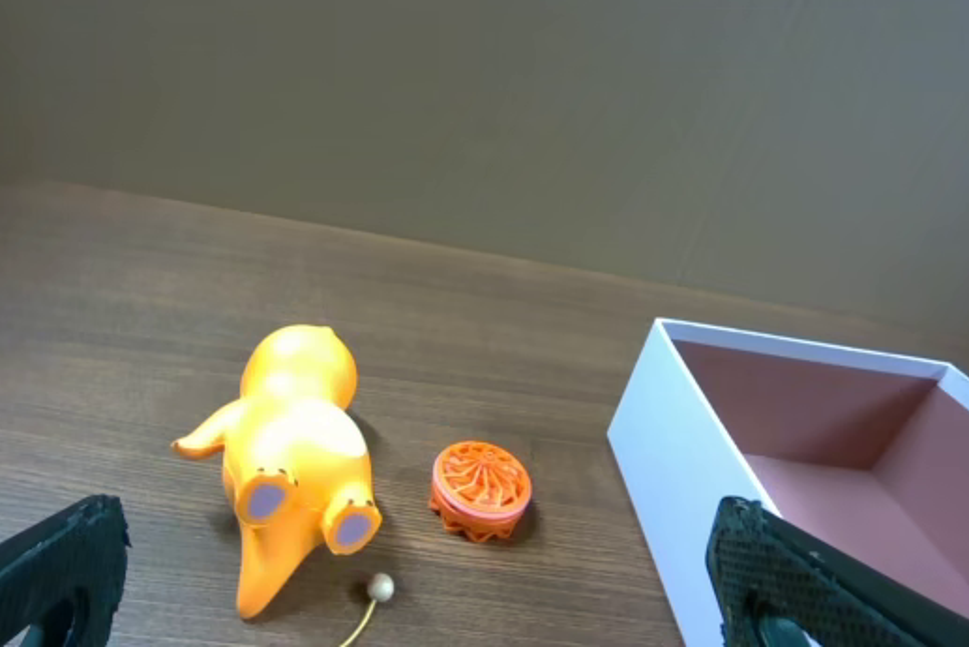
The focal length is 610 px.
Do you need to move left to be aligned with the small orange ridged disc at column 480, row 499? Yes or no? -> no
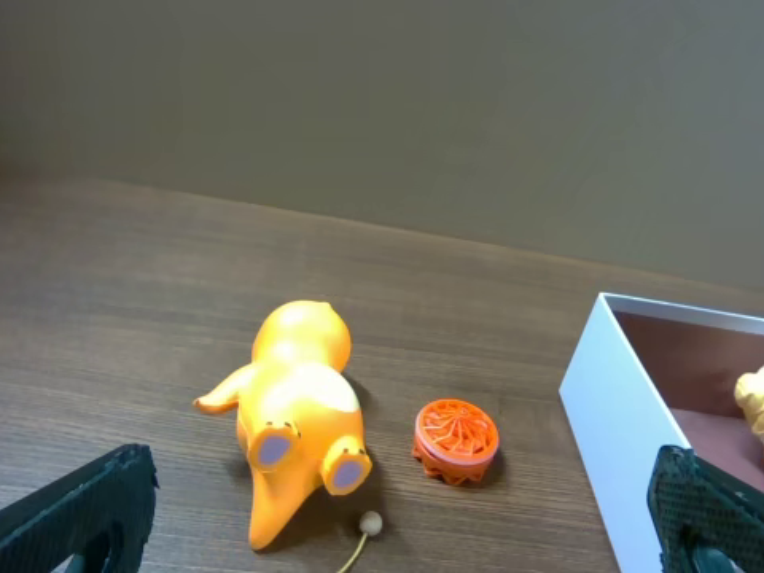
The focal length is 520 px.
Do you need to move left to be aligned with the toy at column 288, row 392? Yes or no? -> yes
